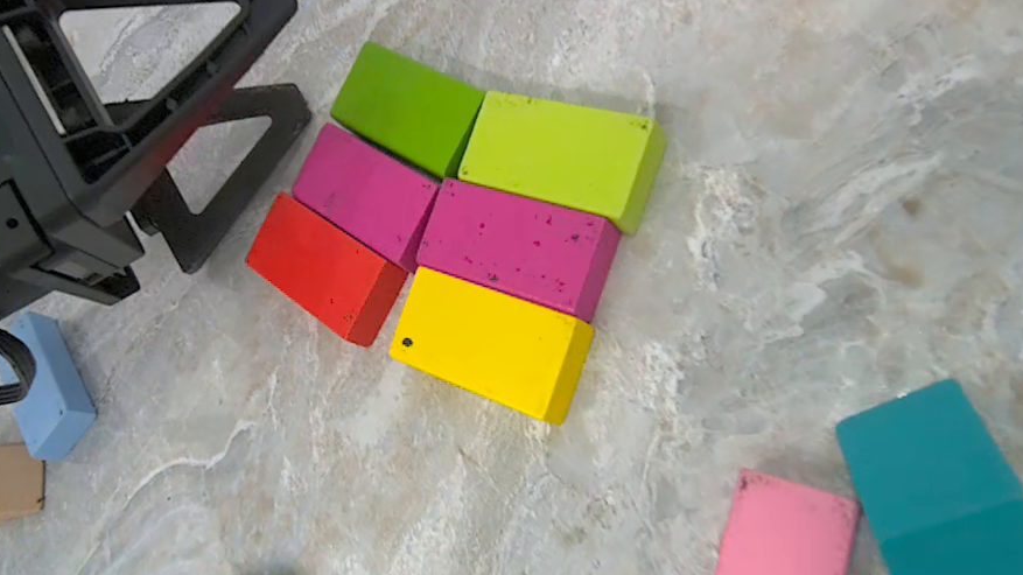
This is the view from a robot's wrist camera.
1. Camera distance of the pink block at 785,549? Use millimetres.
around 191 mm
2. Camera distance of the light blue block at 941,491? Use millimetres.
around 171 mm
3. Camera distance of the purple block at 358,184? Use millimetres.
around 279 mm
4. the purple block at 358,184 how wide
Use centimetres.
around 2.9 cm
